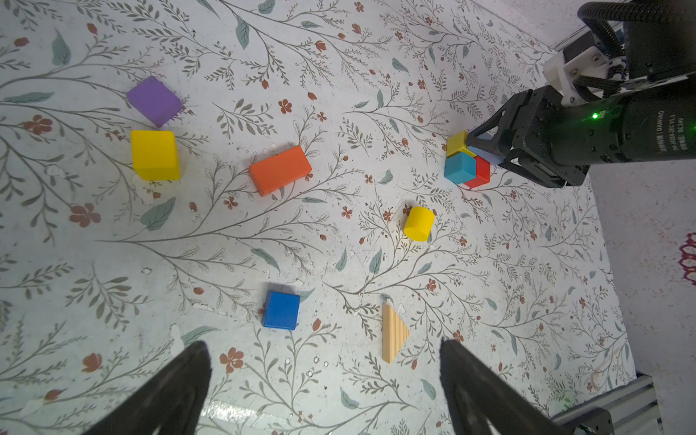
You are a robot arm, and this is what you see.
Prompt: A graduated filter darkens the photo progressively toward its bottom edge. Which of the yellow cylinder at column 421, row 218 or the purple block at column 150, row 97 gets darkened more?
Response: the yellow cylinder

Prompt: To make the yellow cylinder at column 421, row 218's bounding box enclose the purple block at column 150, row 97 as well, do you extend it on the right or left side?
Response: left

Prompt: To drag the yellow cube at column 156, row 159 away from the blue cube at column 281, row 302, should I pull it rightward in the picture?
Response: no

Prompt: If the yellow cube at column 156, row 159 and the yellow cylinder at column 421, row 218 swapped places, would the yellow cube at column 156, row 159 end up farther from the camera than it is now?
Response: yes

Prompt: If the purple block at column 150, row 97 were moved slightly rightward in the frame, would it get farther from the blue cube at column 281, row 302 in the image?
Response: no

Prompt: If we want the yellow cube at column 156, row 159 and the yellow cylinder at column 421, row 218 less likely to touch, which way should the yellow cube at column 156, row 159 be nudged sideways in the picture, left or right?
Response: left

